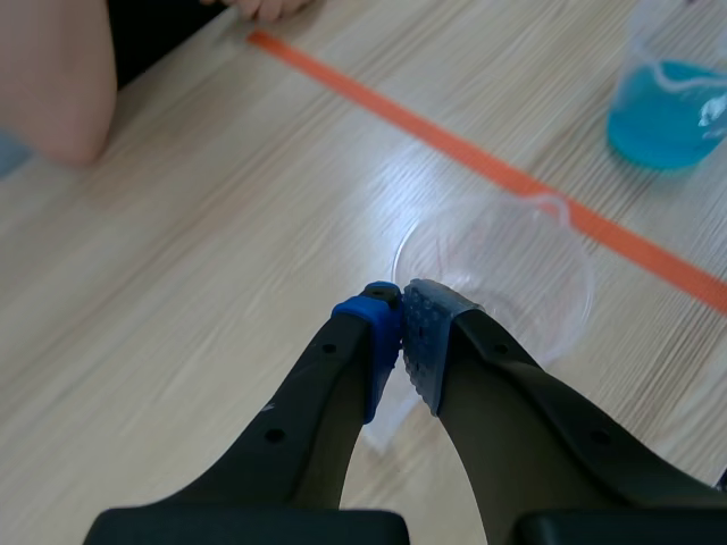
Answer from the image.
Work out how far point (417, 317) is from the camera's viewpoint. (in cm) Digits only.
10.2
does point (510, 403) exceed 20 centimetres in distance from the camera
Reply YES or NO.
NO.
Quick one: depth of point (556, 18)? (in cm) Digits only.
40.5
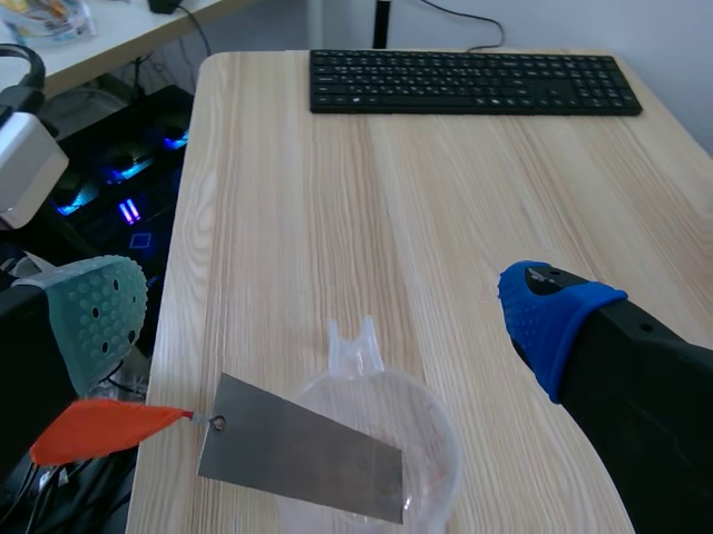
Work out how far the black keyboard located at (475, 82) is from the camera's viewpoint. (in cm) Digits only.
54.6
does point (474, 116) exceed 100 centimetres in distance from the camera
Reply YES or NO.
NO.
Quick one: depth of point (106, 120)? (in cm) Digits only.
87.2
